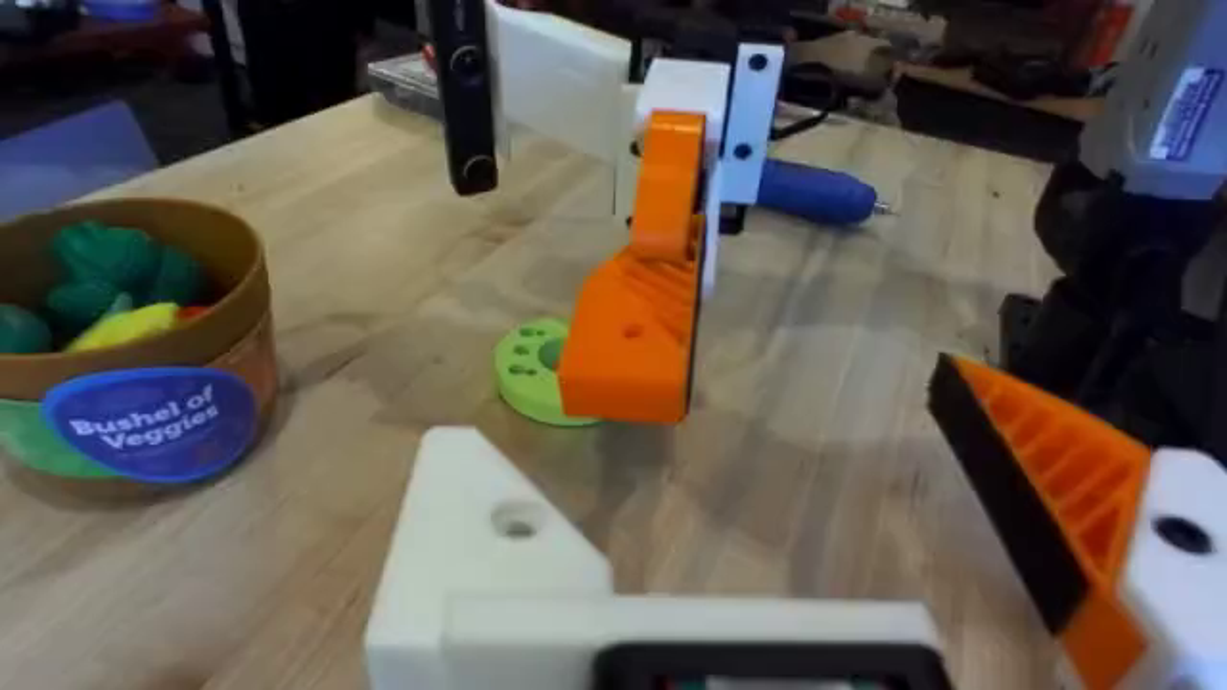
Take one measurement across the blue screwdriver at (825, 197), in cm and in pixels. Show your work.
Actual size ≈ 4.7 cm
Endpoints: (820, 223), (832, 171)
Size in pixels = √((832 − 820)² + (223 − 171)²) = 53 px
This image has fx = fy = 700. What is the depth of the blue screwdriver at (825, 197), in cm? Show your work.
Depth = focal length × actual size ÷ size in pixels = 700 × 4.7 ÷ 53 = 62.1 cm
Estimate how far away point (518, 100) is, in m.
0.373
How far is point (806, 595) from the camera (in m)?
0.340
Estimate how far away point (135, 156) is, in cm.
147.1
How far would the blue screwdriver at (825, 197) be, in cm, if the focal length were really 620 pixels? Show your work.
Depth = focal length × actual size ÷ size in pixels = 620 × 4.7 ÷ 53 = 55.0 cm
